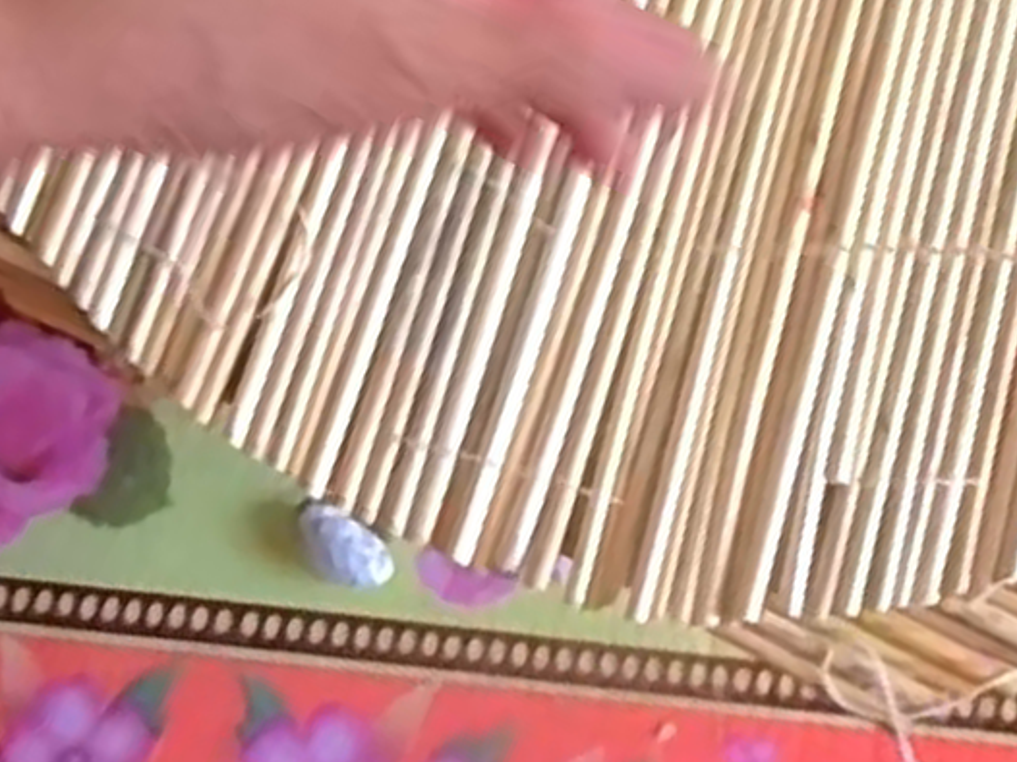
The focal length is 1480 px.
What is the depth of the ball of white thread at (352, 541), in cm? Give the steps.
Endpoints: (296, 520), (394, 575)
True size ≈ 5.3 cm
Apparent size = √((394 - 296)² + (575 - 520)²) = 112 px
Depth = focal length × true size / apparent size = 1480 × 5.3 / 112 = 70.0 cm
